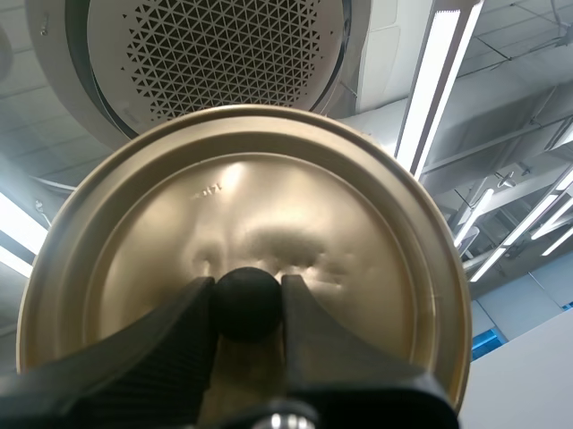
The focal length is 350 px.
Prompt: Which is closer to where the photo was taken from, the spot at pixel (442, 162) or the spot at pixel (375, 32)?
a: the spot at pixel (375, 32)
b: the spot at pixel (442, 162)
Response: a

Prompt: From the spot at pixel (489, 49), how far is the spot at pixel (508, 124)?
a: 59 cm
b: 41 cm
Response: a

Prompt: Could you estimate how far the spot at pixel (356, 109) is from the camera?
a: 368 cm
b: 621 cm
c: 130 cm
d: 219 cm
Response: d

